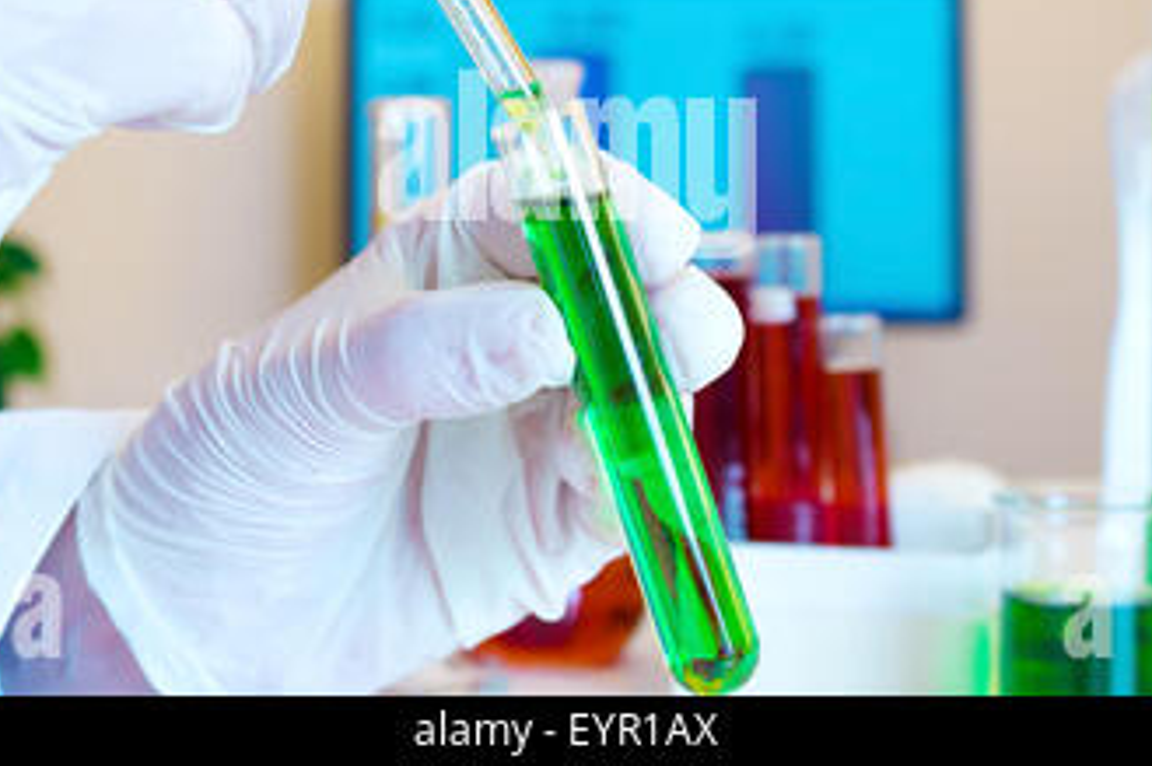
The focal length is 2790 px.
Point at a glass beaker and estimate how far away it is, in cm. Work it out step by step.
Location: (1090, 592)
Edges: (1076, 694), (1097, 491)
Apparent size = √((1097 - 1076)² + (694 - 491)²) = 204 px
Physical size ≈ 4.9 cm
Distance from the camera = focal length · physical size / apparent size = 2790 · 4.9 / 204 = 67.0 cm
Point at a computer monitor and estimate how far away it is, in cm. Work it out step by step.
Location: (733, 64)
Edges: (355, 8), (964, 155)
Apparent size = √((964 - 355)² + (155 - 8)²) = 626 px
Physical size ≈ 42.7 cm
Distance from the camera = focal length · physical size / apparent size = 2790 · 42.7 / 626 = 190.3 cm
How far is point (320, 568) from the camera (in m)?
0.685
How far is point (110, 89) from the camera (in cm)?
55.1
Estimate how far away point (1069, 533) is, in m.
0.670
